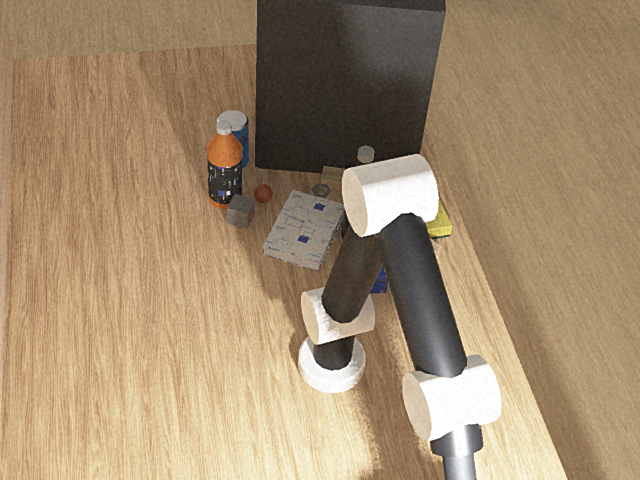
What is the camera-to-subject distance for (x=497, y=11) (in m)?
3.810

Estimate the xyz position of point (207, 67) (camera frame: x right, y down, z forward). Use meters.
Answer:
(-0.271, -0.416, 2.307)

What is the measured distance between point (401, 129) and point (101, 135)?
2.190ft

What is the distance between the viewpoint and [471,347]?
1783mm

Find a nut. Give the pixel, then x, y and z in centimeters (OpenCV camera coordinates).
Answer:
[321, 189], at (0.3, -10.7, 202.9)

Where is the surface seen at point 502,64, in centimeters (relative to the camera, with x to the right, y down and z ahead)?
(68.1, -65.5, 357.3)

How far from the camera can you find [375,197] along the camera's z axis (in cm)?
121.5

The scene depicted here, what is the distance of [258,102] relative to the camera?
6.392 ft

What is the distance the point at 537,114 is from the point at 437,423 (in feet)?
7.726

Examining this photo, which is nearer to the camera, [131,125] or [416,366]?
[416,366]

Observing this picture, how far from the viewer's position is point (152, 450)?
1.597 m

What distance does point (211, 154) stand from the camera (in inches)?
74.42

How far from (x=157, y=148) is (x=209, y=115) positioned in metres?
0.159

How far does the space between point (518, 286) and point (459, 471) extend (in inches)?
64.42

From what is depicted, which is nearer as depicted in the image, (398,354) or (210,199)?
(398,354)

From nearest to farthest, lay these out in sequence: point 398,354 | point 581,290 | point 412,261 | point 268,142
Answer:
point 412,261 < point 398,354 < point 268,142 < point 581,290

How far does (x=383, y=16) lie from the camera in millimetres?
1779

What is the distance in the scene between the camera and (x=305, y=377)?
1.696 meters
